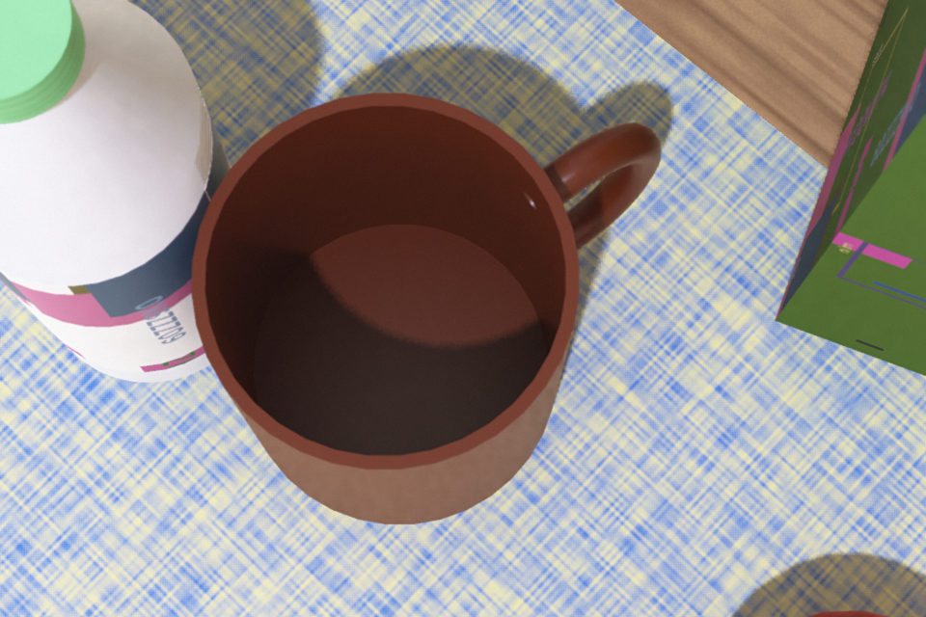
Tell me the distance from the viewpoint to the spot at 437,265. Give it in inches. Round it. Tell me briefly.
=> The spot at 437,265 sits 21 inches from the camera.
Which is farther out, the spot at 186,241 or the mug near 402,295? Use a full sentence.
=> Measured from the camera, the farther of the spot at 186,241 and the mug near 402,295 is the mug near 402,295.
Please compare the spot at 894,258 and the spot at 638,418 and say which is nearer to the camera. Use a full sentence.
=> Between the spot at 894,258 and the spot at 638,418, the one closer to the camera is the spot at 894,258.
